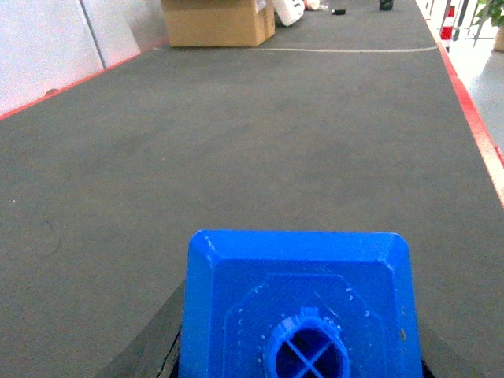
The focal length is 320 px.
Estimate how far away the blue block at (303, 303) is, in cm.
6.5
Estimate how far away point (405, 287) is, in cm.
6.3
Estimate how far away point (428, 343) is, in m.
0.067
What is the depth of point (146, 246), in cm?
45.8
